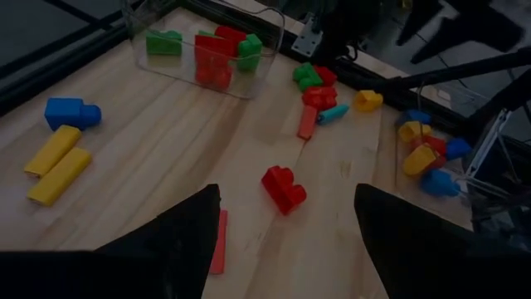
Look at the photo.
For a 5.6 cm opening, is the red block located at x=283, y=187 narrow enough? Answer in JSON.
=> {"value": true}
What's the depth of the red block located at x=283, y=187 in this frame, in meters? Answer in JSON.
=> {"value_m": 0.371}
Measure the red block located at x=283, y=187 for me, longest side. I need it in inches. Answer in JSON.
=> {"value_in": 2.6}
